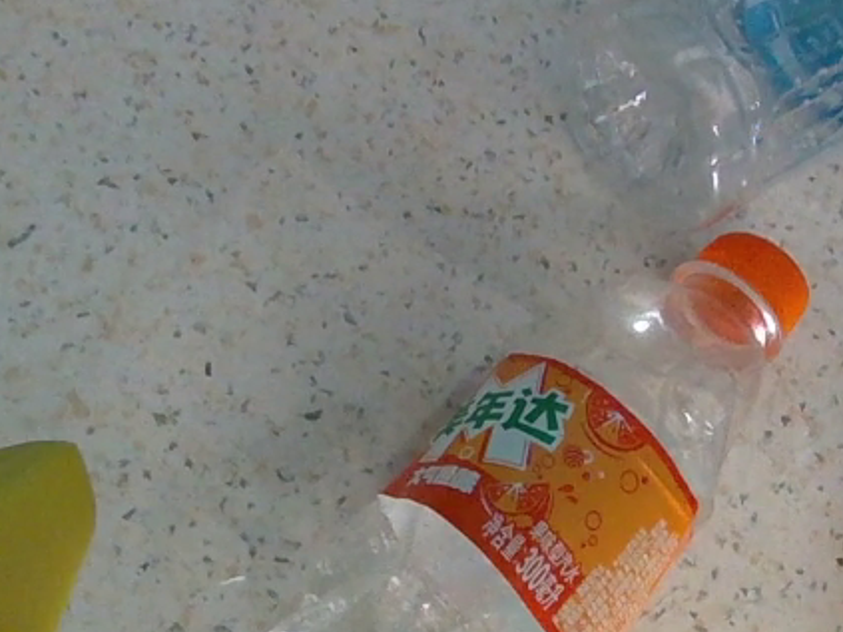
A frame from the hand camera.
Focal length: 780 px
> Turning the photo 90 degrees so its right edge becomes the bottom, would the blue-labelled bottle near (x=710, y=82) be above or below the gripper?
below
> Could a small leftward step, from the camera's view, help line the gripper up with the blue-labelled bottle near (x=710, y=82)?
no
